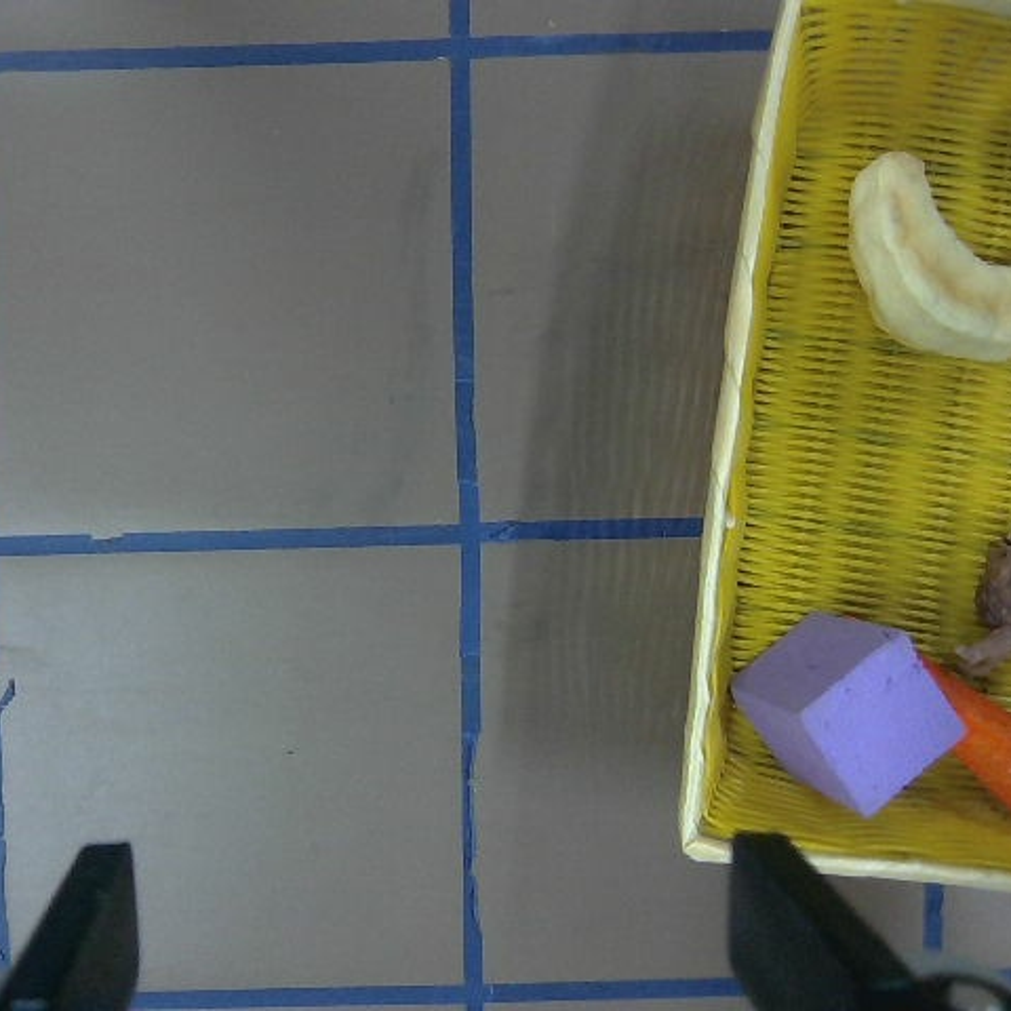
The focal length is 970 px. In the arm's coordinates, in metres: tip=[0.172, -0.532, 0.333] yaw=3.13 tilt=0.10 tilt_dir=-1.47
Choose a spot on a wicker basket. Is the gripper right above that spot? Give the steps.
Wicker basket: pixel (866, 479)
Where the gripper would land: (389, 623)
Error right in the picture ≈ 0.238 m
Error up in the picture ≈ 0.068 m
Picture right, in the arm's axes = (cos(yaw), sin(yaw)) = (cos(3.13), sin(3.13)) = (-1.000, 0.012)
Picture up, in the arm's axes = (-sin(yaw), cos(yaw)) = (-0.012, -1.000)
Move = error right · picture right + error up · picture up = 0.238 · (-1.000, 0.012) + 0.068 · (-0.012, -1.000) = (-0.239, -0.065) m
New position = tip + move = (0.172, -0.532) + (-0.239, -0.065) = (-0.067, -0.597) m
Distance to move = √((-0.239)² + (-0.065)²) = 0.248 m
Lined up (within 0.02 m)? 0.248 ≥ 0.02, so no
